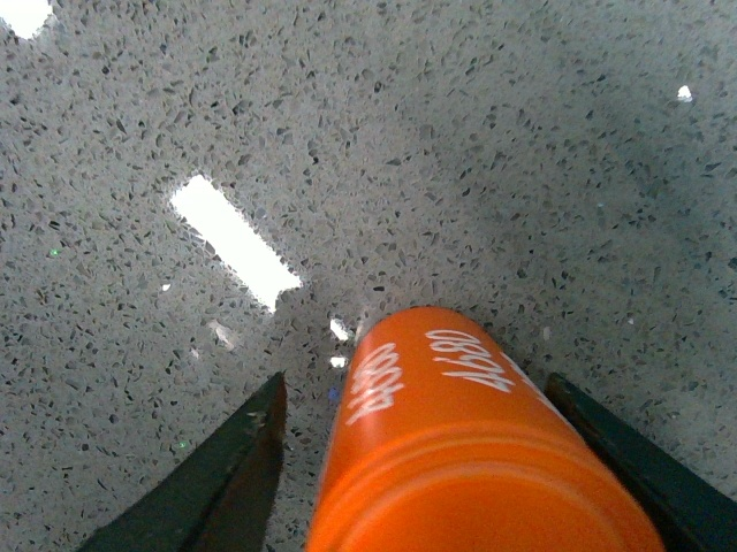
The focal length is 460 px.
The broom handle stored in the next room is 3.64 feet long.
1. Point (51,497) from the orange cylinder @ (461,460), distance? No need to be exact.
They're about 0.14 m apart.
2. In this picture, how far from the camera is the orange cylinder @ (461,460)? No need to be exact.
0.05 m from the camera.
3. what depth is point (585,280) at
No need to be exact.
Looks like 0.13 m.
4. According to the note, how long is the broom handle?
3.64 feet
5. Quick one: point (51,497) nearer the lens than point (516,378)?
no
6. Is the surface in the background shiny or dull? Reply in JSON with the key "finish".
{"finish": "shiny"}
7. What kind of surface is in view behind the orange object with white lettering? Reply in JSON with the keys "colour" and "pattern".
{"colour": "grey", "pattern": "speckled"}
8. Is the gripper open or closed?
Open, fingers apart
